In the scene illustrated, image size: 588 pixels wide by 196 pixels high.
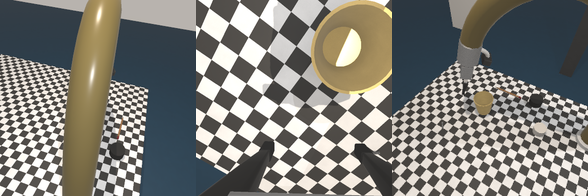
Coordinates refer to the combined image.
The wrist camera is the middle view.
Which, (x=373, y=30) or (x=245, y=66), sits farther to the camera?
(x=245, y=66)

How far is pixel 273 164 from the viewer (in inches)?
11.58

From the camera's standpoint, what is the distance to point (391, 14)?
12.4 cm

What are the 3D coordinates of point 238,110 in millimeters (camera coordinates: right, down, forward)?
(-91, 20, 260)

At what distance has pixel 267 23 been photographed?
0.208m

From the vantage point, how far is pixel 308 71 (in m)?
0.224

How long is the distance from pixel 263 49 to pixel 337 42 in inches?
4.00

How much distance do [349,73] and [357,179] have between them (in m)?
0.213

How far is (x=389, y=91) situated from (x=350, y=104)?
5.8 cm

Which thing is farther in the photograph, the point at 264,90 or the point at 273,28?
the point at 264,90

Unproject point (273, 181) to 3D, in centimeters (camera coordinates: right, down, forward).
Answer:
(-4.1, 16.4, 30.9)

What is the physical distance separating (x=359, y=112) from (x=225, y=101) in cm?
21.4

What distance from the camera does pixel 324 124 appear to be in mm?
252

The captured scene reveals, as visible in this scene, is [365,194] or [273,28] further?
[365,194]

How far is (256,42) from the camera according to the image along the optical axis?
0.218 m

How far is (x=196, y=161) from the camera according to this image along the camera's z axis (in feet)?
4.034

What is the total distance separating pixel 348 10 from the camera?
5.41 inches
